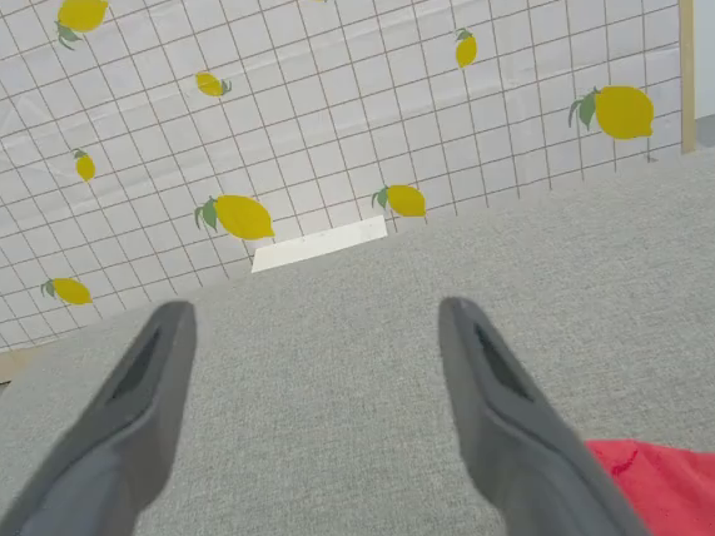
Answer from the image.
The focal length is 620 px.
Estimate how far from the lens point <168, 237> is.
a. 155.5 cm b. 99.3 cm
b. 99.3 cm
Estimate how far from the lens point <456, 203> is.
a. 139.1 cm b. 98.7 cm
b. 98.7 cm
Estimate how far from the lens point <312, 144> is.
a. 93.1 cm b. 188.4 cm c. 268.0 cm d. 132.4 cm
a. 93.1 cm
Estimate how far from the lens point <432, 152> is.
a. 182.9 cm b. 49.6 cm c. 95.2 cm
c. 95.2 cm
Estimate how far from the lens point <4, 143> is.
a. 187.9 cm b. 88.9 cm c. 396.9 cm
b. 88.9 cm
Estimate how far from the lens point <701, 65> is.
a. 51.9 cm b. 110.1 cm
b. 110.1 cm
